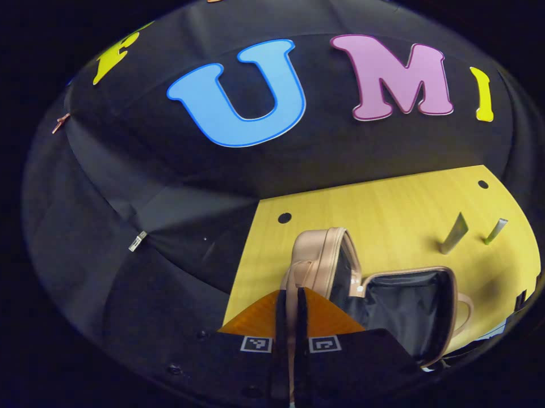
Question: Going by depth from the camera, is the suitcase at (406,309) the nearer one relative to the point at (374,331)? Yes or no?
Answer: No.

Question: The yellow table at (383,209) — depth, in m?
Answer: 0.489 metres.

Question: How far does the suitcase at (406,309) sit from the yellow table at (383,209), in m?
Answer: 0.348 metres.

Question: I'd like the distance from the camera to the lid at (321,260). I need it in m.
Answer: 0.169 metres.

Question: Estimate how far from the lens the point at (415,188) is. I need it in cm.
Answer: 47.5 centimetres.

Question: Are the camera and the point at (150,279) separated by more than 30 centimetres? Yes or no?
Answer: Yes.

